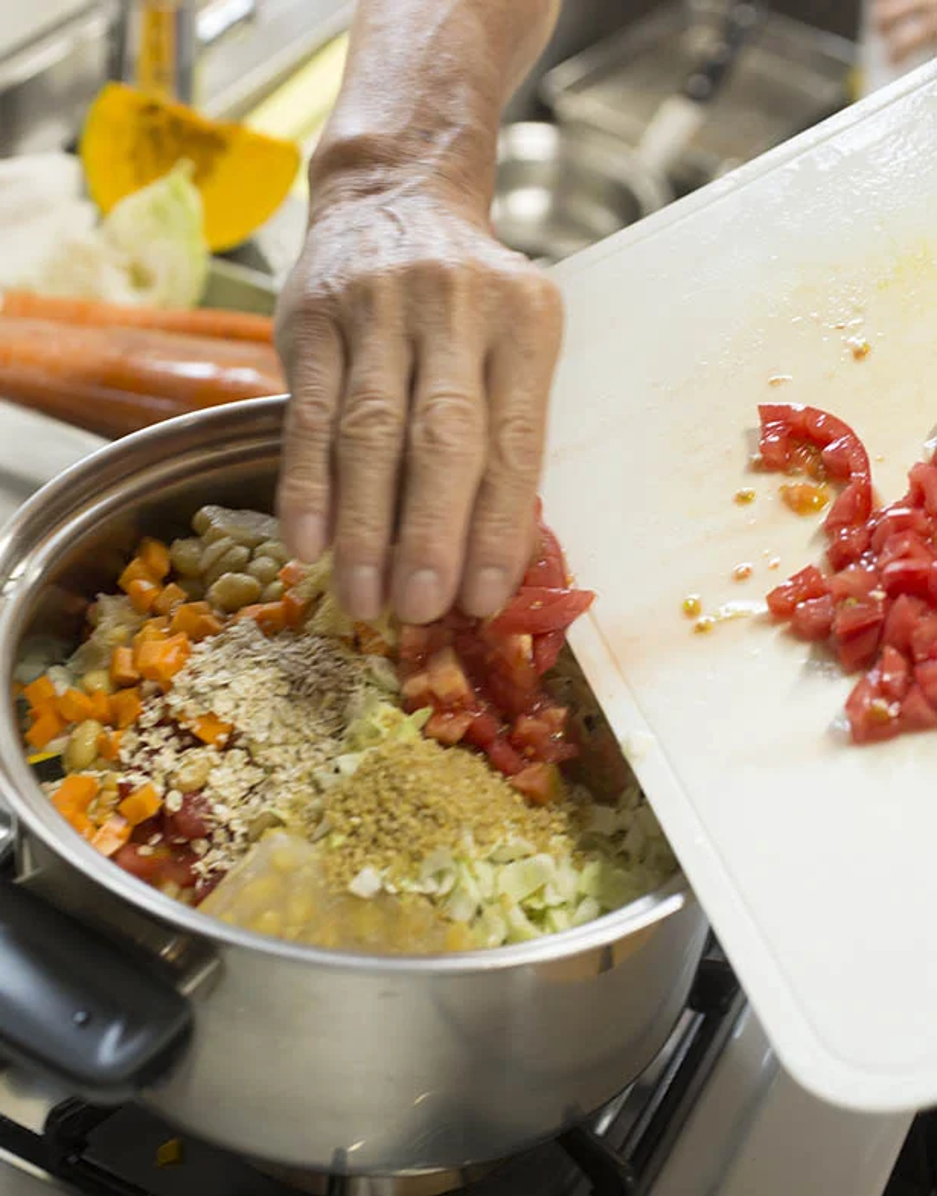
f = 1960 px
Could you tell me whether the stainless steel pot located at [569, 189] would fit into a gap 6 centimeters wide?
Options: Yes | No
Answer:
No
From the image, estimate how long the yellow squash really is.
Options: 7 centimeters | 13 centimeters | 3 centimeters
Answer:
13 centimeters
the stainless steel pot located at [569, 189] or the yellow squash nearer to camera
Options: the stainless steel pot | the yellow squash
Answer:
the yellow squash
